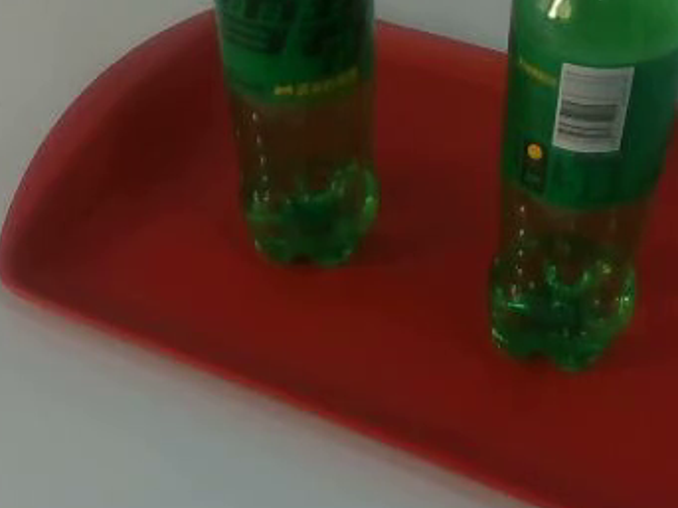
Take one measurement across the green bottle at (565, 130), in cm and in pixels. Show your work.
True size ≈ 5.7 cm
Edge pixels: (505, 125), (668, 141)
Size in the image = √((668 - 505)² + (141 - 125)²) = 164 px
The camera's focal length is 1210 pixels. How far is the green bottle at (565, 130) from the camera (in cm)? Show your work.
Depth = focal length × true size / size in the image = 1210 × 5.7 / 164 = 42.1 cm
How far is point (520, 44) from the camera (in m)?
0.404
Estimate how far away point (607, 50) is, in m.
0.388
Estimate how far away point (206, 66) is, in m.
0.637
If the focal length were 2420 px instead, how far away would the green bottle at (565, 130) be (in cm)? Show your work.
Depth = focal length × true size / size in the image = 2420 × 5.7 / 164 = 84.1 cm
